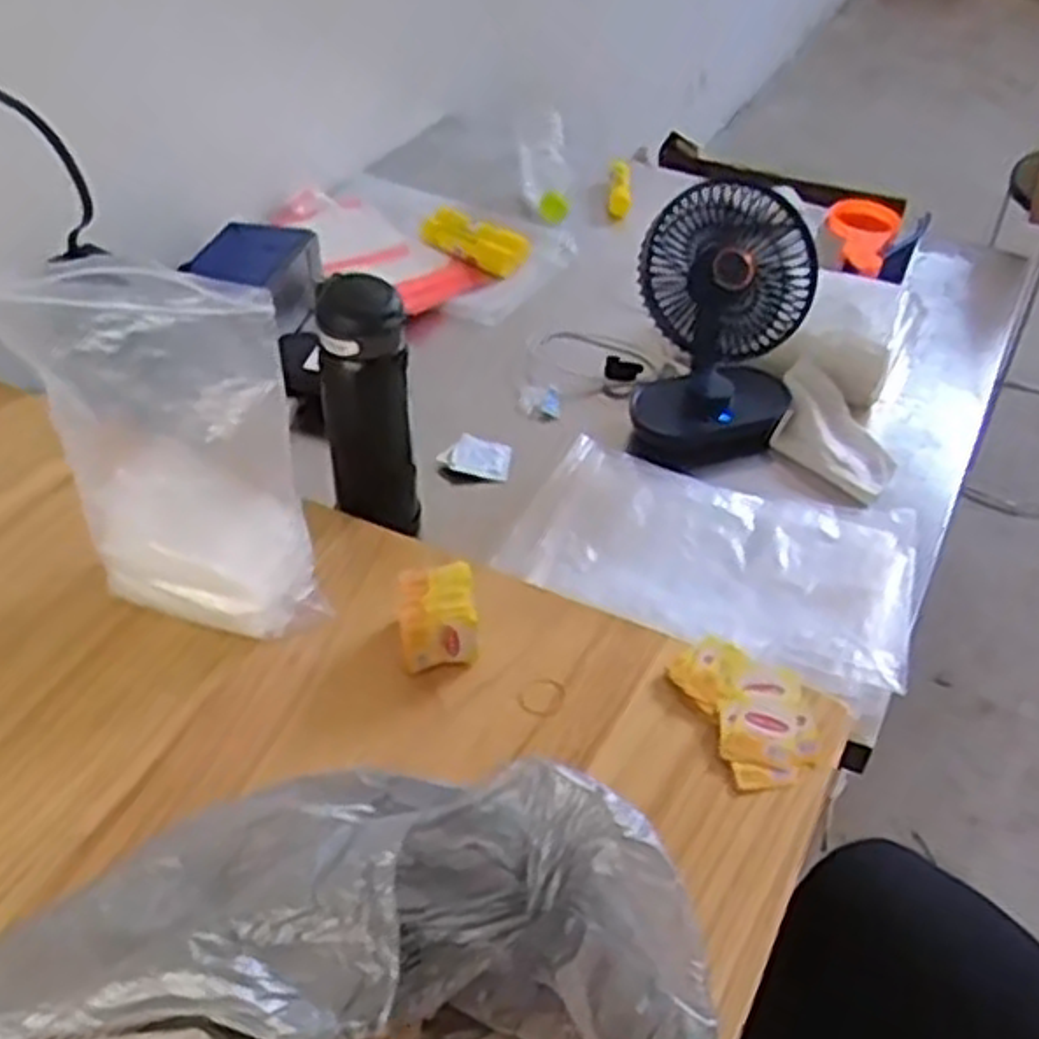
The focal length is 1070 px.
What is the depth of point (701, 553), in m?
0.844
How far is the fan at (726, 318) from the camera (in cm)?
94.1
